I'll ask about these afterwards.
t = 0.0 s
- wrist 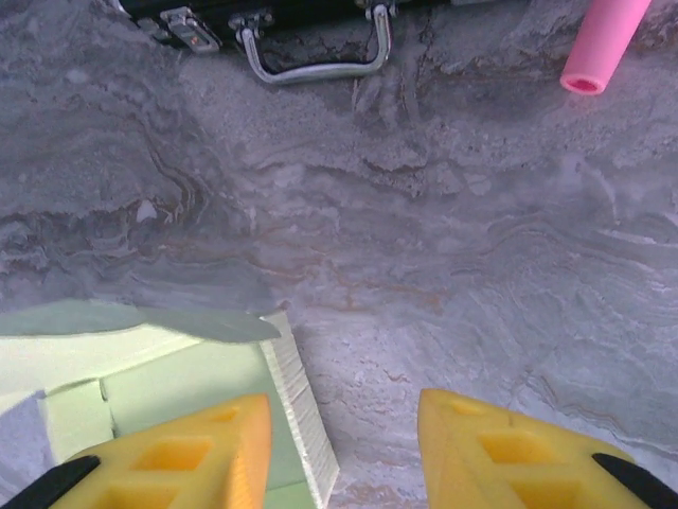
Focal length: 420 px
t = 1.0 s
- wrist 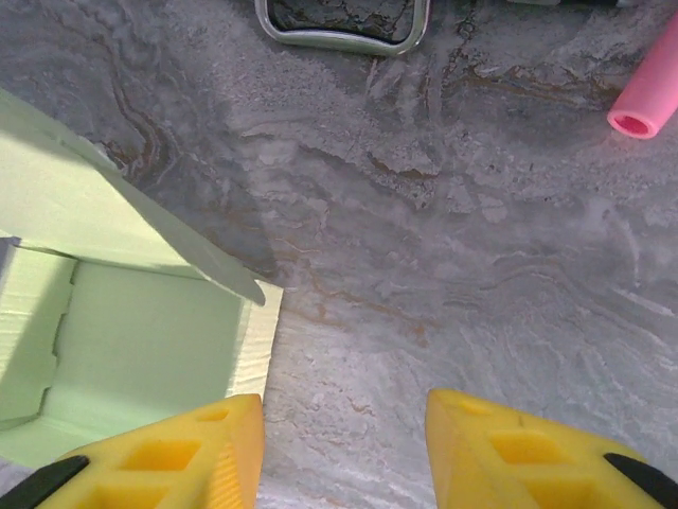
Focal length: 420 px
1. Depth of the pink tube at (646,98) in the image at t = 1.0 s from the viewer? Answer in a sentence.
The camera is separated from the pink tube at (646,98) in the image at t = 1.0 s by 179 mm.
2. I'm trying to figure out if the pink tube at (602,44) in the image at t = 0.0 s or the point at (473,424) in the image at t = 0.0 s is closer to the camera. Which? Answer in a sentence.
In the depth comparison of the pink tube at (602,44) in the image at t = 0.0 s and the point at (473,424) in the image at t = 0.0 s, the closer one is the point at (473,424) in the image at t = 0.0 s.
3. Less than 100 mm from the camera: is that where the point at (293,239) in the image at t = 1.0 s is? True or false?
false
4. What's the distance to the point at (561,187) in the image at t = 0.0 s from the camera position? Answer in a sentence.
The point at (561,187) in the image at t = 0.0 s has a depth from the camera of 216 mm.
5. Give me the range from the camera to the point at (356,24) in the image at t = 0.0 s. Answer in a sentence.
From the lens, the point at (356,24) in the image at t = 0.0 s is about 279 mm away.
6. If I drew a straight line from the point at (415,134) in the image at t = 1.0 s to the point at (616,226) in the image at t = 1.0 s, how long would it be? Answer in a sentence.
The actual distance between the point at (415,134) in the image at t = 1.0 s and the point at (616,226) in the image at t = 1.0 s is close to 107 mm.
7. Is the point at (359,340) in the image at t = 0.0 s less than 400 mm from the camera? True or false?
true
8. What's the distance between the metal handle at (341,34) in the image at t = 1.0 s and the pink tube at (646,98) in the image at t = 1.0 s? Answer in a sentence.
The metal handle at (341,34) in the image at t = 1.0 s and the pink tube at (646,98) in the image at t = 1.0 s sit about 154 mm from each other.
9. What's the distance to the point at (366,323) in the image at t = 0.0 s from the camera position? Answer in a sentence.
Relative to the camera, the point at (366,323) in the image at t = 0.0 s sits at a depth of 248 mm.
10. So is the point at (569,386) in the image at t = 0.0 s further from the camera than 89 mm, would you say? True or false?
true
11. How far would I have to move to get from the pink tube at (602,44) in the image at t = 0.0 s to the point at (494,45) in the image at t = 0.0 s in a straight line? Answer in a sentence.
The Euclidean distance from the pink tube at (602,44) in the image at t = 0.0 s to the point at (494,45) in the image at t = 0.0 s measures 60 mm.
